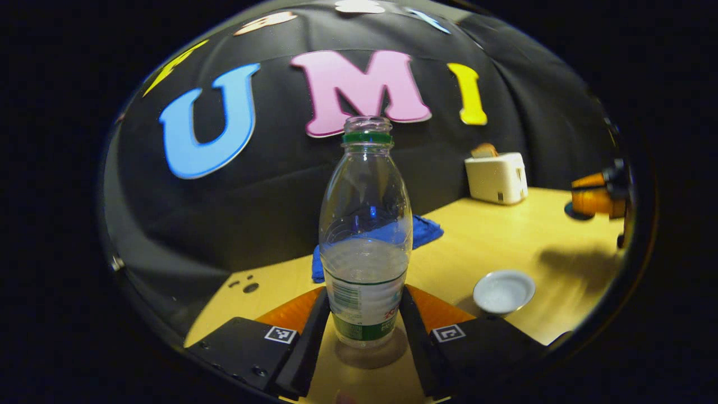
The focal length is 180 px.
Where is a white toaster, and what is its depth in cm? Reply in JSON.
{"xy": [497, 173], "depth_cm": 41.3}
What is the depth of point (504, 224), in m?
0.350
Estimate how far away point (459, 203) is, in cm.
56.8
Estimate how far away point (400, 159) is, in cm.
45.2
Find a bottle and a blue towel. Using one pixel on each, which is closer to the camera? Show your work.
Bottle: pixel (365, 216), depth ≈ 9.1 cm
Blue towel: pixel (427, 230), depth ≈ 41.8 cm
Compare the depths: 9.1 < 41.8
Answer: bottle
